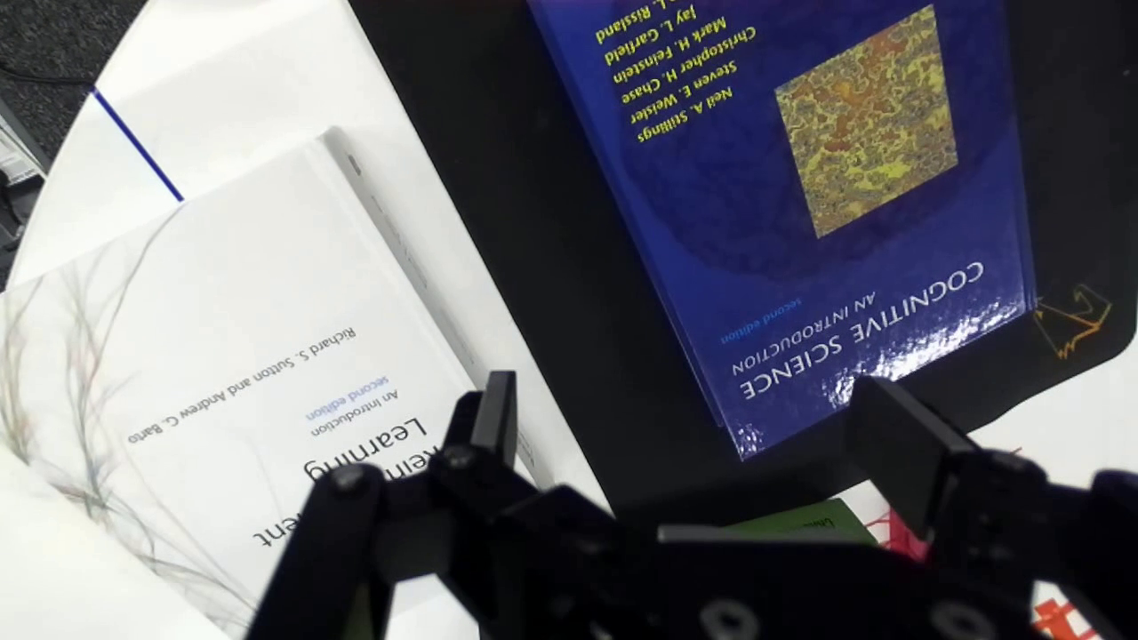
**Question:** How far should the jaws open to grab the mottled yellow-brown square at pixel x=871, y=125, in centimeters?
**Answer:** The real width of the mottled yellow-brown square at pixel x=871, y=125 is roughly 7.4 centimetres.

**Question:** From the camera, how far is the Cognitive Science book at pixel x=756, y=209, in centimeters?
**Answer:** The depth at the Cognitive Science book at pixel x=756, y=209 is 27.4 centimetres.

**Question:** How far would I have to move to get from the mottled yellow-brown square at pixel x=871, y=125 to the Cognitive Science book at pixel x=756, y=209 in a straight line, in centimeters?
**Answer:** The vector from the mottled yellow-brown square at pixel x=871, y=125 to the Cognitive Science book at pixel x=756, y=209 has a length of 6.1 centimetres.

**Question:** What depth would a depth sensor at the camera report for the mottled yellow-brown square at pixel x=871, y=125, in centimeters?
**Answer:** The range from the camera to the mottled yellow-brown square at pixel x=871, y=125 is 26.8 centimetres.

